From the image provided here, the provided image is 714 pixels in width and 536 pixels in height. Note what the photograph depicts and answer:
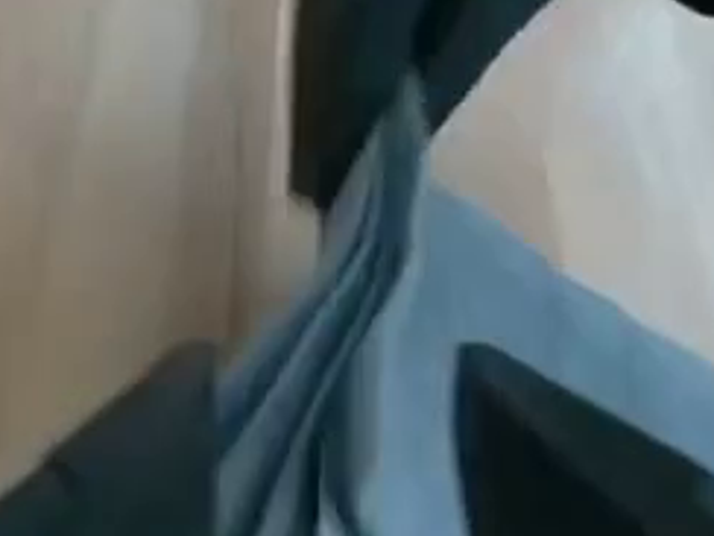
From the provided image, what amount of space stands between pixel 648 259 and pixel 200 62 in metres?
0.152

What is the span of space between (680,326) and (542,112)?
3.12 inches

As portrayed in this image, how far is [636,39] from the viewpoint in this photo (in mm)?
388

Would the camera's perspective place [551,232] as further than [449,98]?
Yes

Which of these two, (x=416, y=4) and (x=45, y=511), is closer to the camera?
(x=45, y=511)

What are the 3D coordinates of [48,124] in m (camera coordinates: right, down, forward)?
(-0.067, -0.031, 0.198)

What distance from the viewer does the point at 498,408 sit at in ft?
0.301

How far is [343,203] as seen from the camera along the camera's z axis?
181 millimetres

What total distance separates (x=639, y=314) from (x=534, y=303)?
1.65 inches

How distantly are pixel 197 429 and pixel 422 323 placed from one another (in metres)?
0.143

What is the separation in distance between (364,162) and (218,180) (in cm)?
5.2

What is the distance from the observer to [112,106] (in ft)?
0.692

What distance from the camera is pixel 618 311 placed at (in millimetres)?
277

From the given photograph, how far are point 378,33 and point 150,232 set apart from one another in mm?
65

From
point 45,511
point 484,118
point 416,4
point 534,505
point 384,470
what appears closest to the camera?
point 45,511

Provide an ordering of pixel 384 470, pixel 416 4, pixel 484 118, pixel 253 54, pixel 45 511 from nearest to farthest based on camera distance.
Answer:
pixel 45 511 < pixel 416 4 < pixel 384 470 < pixel 253 54 < pixel 484 118

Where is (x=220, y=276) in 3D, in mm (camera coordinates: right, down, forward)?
(-30, 2, 202)

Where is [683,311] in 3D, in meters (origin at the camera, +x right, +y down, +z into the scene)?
(0.096, 0.012, 0.295)

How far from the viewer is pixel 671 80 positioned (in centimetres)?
38.5

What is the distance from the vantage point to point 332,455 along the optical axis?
7.45 inches

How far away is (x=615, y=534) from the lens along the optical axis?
72 millimetres

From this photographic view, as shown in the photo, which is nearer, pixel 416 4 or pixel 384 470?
pixel 416 4

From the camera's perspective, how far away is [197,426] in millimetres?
88
